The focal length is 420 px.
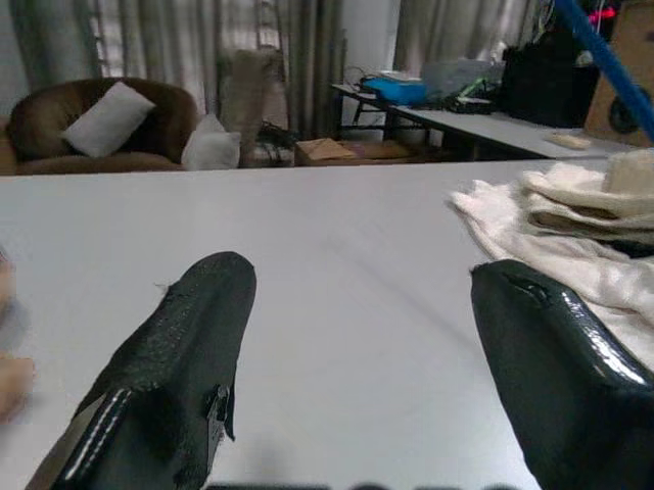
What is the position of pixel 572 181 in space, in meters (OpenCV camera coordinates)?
(0.347, -0.090, 0.592)

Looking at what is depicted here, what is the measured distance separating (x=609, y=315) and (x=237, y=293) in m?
0.358

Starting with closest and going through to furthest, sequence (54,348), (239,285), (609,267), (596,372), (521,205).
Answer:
(596,372)
(239,285)
(54,348)
(609,267)
(521,205)

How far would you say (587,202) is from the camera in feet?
1.600

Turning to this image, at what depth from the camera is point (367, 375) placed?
0.273m

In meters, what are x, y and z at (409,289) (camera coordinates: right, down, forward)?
(0.069, 0.040, 0.367)

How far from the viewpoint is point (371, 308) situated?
0.339 m

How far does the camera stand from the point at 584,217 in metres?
0.475

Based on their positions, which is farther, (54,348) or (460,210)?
(460,210)

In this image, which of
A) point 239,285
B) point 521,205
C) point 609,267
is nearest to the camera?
point 239,285

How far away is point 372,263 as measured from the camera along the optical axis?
15.86 inches

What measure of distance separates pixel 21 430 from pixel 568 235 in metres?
0.507

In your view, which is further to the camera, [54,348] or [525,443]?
[54,348]

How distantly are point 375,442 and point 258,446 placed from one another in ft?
0.212

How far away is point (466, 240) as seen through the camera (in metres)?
0.463

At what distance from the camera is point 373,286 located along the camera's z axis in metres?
0.368

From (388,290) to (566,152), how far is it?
2.770 feet

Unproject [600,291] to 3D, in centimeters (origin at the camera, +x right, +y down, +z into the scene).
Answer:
(24.0, 4.2, 36.8)

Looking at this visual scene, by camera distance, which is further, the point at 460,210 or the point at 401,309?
the point at 460,210

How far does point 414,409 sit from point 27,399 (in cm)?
22.7

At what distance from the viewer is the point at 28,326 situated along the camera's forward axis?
293mm

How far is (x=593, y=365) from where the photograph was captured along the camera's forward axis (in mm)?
63

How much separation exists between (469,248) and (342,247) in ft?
0.455
